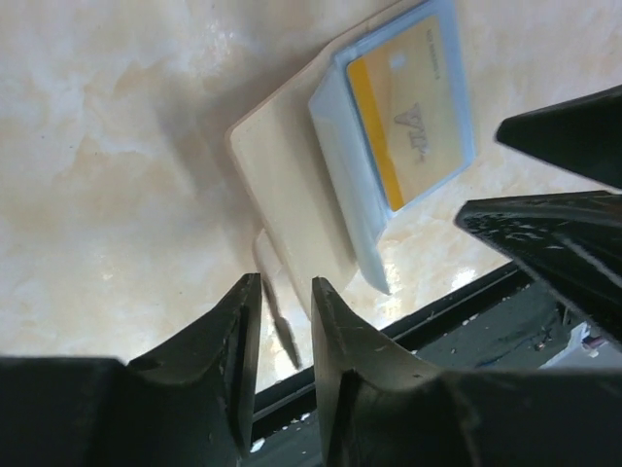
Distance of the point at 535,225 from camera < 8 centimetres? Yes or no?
no

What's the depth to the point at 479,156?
Roughly 27.6 centimetres from the viewpoint.

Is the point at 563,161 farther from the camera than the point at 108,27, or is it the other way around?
The point at 563,161 sits farther back.

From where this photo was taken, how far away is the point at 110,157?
About 15.6 centimetres.

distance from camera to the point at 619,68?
Estimated at 32.6 centimetres.

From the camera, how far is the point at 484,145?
27.5 centimetres from the camera.

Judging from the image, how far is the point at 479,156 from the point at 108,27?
~22.4 centimetres

